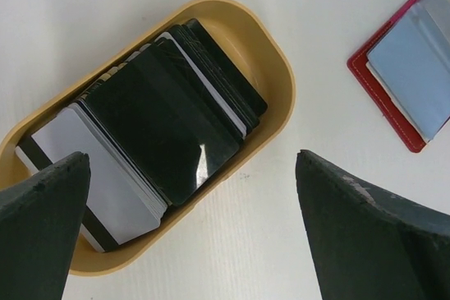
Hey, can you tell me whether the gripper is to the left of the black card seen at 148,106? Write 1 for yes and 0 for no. 0
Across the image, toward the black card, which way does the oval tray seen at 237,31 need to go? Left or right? left
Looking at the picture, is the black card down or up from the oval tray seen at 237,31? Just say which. down
